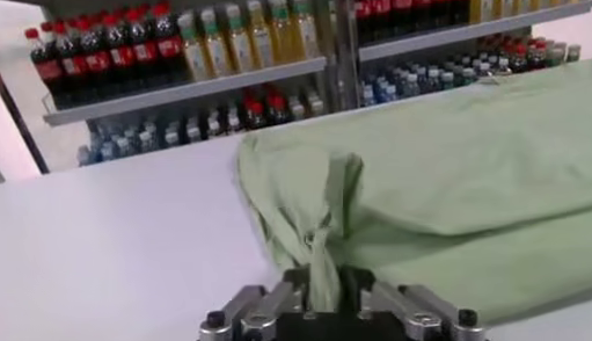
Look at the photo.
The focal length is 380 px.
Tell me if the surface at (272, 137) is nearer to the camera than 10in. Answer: No.
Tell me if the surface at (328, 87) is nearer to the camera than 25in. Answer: No.
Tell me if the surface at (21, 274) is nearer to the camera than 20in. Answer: Yes.
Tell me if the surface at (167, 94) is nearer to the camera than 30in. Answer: No.
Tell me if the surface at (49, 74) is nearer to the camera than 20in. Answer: No.
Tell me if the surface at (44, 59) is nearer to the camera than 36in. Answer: No.
